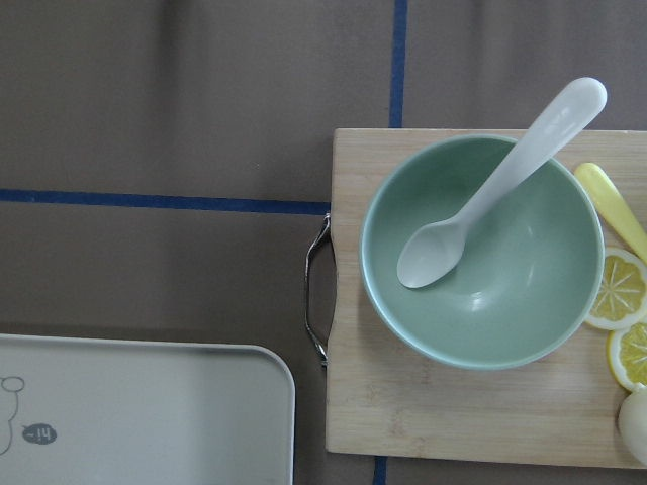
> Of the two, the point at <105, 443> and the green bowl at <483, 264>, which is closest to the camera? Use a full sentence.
The nearer to the camera, of the point at <105, 443> and the green bowl at <483, 264>, is the green bowl at <483, 264>.
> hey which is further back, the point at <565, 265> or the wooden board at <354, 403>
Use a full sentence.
Between the wooden board at <354, 403> and the point at <565, 265>, the one that lies farther from the camera is the wooden board at <354, 403>.
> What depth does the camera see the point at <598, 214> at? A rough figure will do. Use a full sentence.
Relative to the camera, the point at <598, 214> sits at a depth of 337 mm.
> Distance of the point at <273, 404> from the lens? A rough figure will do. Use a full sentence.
The distance between the lens and the point at <273, 404> is 357 mm.
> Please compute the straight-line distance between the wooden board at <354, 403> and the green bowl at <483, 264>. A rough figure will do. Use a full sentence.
The distance of the wooden board at <354, 403> from the green bowl at <483, 264> is about 136 mm.
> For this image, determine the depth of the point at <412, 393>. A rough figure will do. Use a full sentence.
Relative to the camera, the point at <412, 393> sits at a depth of 338 mm.
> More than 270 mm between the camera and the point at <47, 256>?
yes
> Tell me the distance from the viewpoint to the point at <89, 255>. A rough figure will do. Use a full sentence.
Seen from the camera, the point at <89, 255> lies at a depth of 373 mm.
